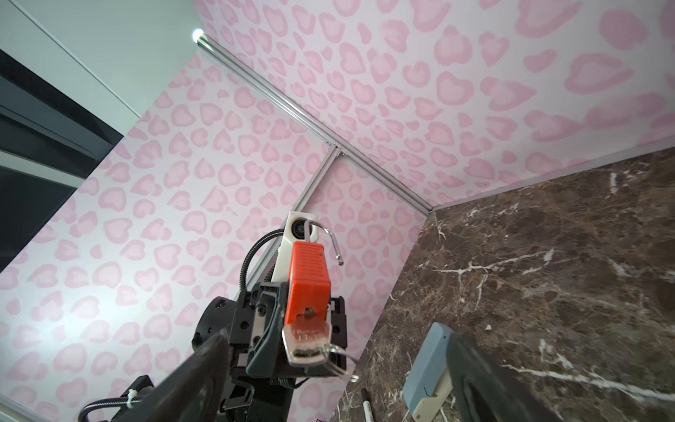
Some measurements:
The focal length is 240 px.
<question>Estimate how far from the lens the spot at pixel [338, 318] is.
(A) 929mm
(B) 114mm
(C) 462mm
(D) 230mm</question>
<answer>D</answer>
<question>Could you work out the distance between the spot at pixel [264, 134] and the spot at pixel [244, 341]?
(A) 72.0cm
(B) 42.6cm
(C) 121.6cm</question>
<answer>A</answer>
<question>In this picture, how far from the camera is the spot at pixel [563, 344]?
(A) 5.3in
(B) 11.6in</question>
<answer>B</answer>
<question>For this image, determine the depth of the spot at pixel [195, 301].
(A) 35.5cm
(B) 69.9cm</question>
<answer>B</answer>
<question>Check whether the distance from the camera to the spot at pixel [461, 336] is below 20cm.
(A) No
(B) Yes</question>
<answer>B</answer>
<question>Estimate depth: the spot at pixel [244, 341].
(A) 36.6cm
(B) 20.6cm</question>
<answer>B</answer>
